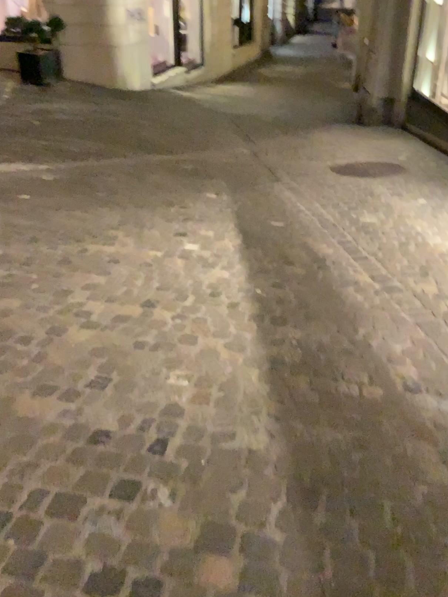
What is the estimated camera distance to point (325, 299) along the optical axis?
122 inches

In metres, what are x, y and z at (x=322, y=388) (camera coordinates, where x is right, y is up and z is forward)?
(0.38, -0.35, 2.29)

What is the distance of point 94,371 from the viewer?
235 centimetres

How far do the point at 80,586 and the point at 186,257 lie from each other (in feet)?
7.70

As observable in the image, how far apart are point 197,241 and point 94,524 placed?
2462 millimetres

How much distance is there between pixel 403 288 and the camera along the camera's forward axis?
10.6ft

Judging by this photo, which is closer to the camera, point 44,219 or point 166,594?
point 166,594

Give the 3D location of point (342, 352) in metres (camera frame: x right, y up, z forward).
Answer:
(0.51, -0.23, 2.57)

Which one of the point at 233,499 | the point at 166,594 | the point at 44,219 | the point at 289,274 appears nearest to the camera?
the point at 166,594

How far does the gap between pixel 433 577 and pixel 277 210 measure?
11.0 ft

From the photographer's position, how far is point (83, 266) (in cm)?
341

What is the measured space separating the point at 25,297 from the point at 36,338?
0.48 meters

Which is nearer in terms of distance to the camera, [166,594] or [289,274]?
[166,594]

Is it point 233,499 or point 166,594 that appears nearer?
point 166,594

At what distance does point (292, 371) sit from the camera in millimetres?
2410

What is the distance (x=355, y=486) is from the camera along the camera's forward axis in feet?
5.85

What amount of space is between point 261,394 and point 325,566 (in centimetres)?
81

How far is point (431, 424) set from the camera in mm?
2089

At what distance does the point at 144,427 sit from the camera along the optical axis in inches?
79.9

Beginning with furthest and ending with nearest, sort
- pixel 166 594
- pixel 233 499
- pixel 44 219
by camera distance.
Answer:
1. pixel 44 219
2. pixel 233 499
3. pixel 166 594

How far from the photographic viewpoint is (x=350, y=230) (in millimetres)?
4152

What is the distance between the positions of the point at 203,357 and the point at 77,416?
2.00 ft

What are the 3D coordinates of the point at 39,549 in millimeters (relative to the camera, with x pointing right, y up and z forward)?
(-474, -643, 1540)
